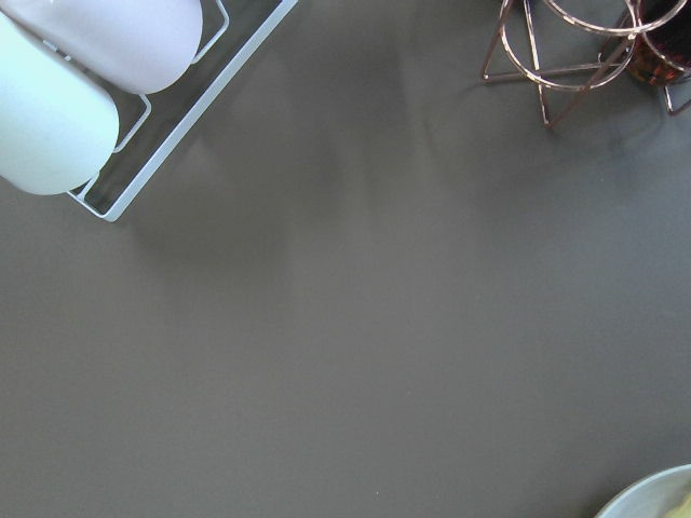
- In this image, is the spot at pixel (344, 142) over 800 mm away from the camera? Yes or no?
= No
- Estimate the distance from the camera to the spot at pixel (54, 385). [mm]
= 345
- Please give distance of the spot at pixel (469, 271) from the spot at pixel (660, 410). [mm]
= 154
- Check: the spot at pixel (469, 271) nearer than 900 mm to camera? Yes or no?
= Yes
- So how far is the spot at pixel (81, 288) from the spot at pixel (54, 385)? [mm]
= 69
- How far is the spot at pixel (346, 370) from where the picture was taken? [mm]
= 341
